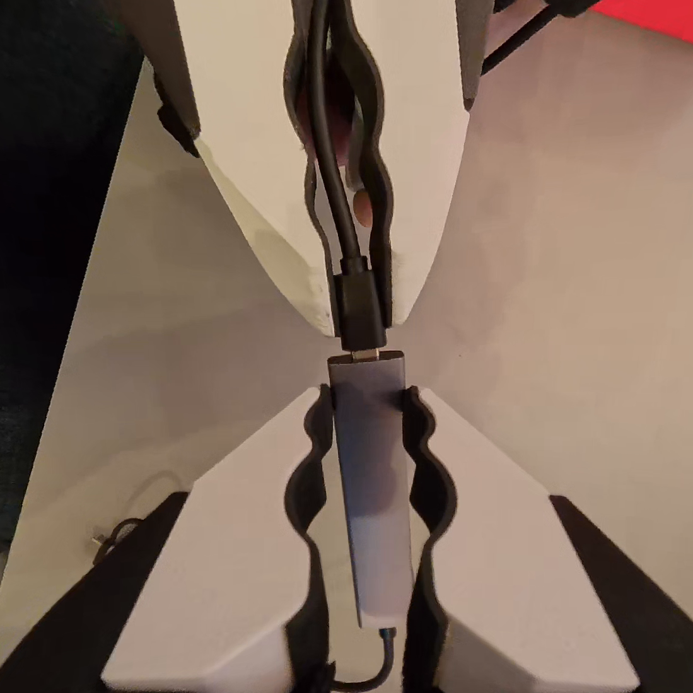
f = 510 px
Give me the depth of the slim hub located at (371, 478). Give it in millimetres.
About 152 millimeters.
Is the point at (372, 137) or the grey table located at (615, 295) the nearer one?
The point at (372, 137).
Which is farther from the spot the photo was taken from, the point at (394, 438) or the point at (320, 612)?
The point at (394, 438).
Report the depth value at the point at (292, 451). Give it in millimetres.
About 102 millimeters.
